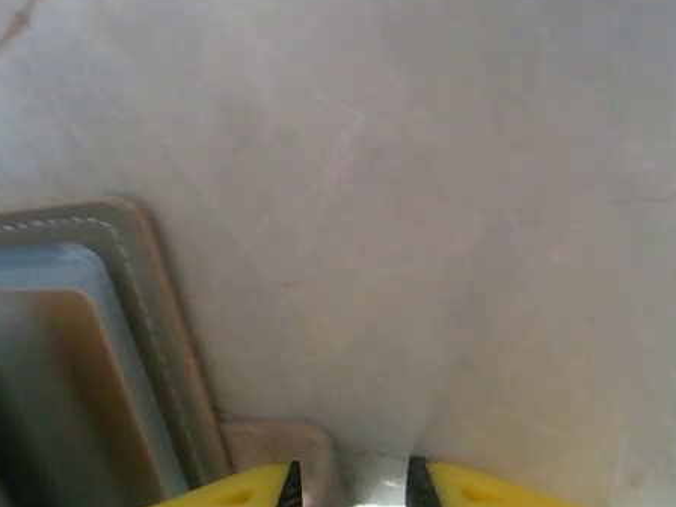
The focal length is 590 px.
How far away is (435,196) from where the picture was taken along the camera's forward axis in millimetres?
73

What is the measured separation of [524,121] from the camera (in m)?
0.067

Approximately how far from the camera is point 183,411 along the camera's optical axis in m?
0.089

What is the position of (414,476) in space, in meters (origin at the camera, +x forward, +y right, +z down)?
(0.087, 0.011, 0.033)

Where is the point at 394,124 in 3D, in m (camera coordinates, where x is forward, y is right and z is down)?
(0.071, 0.007, -0.015)

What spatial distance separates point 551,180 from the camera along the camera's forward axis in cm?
6.8

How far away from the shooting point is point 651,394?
75 mm

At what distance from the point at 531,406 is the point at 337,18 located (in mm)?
56

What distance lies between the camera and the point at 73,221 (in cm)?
8.3

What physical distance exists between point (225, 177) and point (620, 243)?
0.165 feet

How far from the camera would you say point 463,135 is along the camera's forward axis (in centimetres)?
6.9

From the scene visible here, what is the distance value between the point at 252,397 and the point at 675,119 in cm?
6.9

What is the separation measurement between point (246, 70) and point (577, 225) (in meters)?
0.044

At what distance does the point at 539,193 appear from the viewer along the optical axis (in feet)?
0.227

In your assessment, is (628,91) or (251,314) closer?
(628,91)

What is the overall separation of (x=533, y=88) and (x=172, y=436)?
0.070m

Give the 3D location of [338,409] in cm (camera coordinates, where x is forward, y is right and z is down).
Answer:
(9.0, 0.0, 2.4)

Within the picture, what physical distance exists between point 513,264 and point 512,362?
0.014 meters

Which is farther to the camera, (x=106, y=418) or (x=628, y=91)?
(x=106, y=418)

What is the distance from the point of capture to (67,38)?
7.9 centimetres

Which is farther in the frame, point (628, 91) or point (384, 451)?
point (384, 451)
